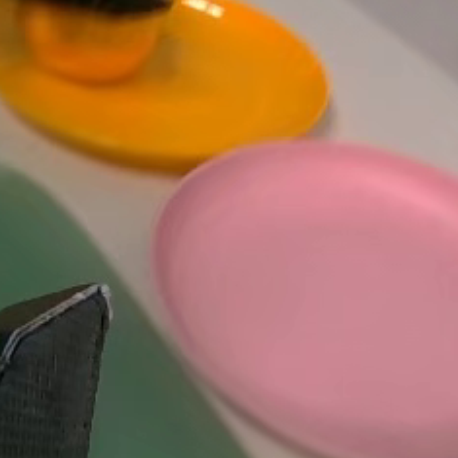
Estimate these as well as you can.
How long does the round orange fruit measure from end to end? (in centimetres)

Approximately 6.9 centimetres.

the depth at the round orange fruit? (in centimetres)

Close to 39.5 centimetres.

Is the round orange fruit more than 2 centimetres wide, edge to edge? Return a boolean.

true

